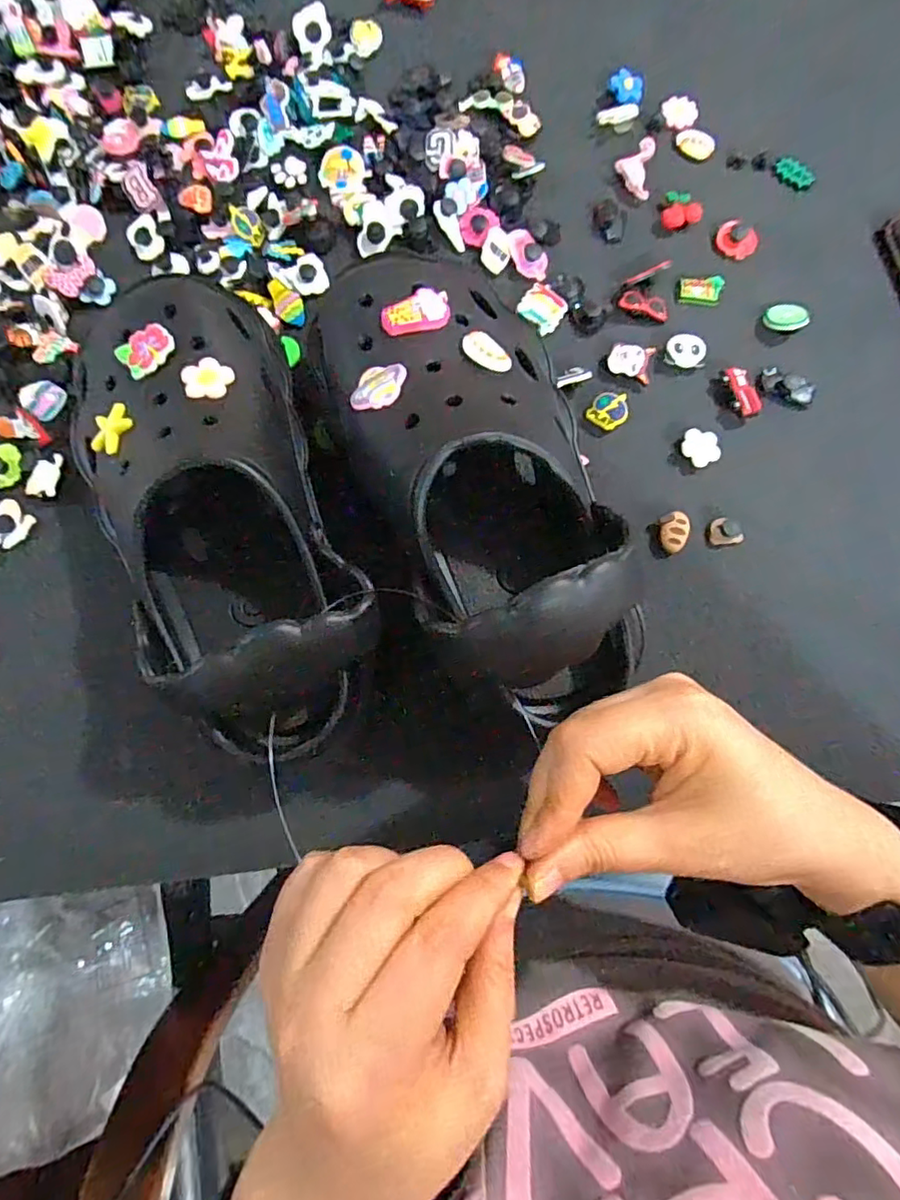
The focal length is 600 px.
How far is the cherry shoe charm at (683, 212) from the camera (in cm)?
39.3
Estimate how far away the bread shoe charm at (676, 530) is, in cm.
35.4
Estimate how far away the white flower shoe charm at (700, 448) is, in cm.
36.3
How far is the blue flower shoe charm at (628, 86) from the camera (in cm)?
41.3
